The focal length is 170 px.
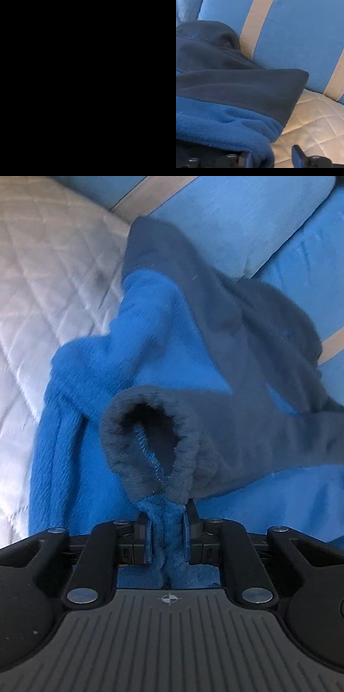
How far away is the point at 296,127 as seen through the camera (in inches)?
11.26

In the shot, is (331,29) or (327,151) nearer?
(327,151)

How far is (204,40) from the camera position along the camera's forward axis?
369 millimetres

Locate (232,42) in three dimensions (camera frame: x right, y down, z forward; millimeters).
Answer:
(-62, -93, 384)

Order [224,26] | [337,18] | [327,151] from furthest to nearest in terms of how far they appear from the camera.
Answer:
[224,26] > [337,18] > [327,151]

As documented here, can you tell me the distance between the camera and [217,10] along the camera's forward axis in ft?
1.348

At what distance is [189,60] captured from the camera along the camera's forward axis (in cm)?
32.9

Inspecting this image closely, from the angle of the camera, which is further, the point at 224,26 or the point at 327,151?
the point at 224,26

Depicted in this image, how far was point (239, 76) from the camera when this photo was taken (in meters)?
0.299

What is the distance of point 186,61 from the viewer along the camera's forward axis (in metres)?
0.329

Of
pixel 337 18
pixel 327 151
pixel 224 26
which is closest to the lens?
pixel 327 151

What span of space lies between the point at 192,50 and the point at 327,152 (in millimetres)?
312

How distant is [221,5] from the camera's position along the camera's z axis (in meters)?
0.404

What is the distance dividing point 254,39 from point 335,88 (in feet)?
0.691

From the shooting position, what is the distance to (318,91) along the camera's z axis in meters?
0.382

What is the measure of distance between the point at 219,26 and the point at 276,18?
0.129 metres

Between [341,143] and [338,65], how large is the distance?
0.541 ft

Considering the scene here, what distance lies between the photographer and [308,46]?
35.8 centimetres

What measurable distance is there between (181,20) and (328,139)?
0.465 m

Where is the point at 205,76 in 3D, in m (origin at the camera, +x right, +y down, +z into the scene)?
(-0.092, -0.015, 0.291)

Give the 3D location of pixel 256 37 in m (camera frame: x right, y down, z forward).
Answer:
(-0.009, -0.104, 0.390)

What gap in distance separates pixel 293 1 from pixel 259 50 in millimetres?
134
